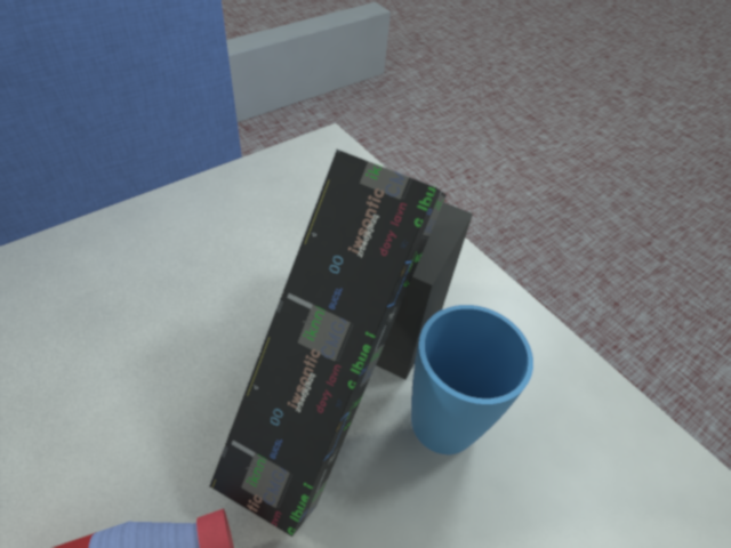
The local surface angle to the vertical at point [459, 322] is 2 degrees.
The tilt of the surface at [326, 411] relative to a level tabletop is 47 degrees.
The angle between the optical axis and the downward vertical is 40 degrees.
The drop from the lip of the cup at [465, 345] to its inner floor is 0.085 meters.
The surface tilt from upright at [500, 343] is 3 degrees.
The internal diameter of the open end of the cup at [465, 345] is 0.053 meters.
